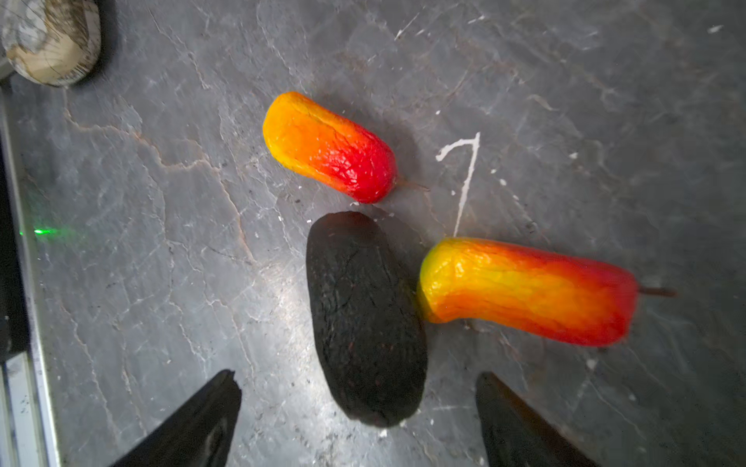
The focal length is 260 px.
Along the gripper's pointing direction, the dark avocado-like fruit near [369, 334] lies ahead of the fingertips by 1.6 cm.
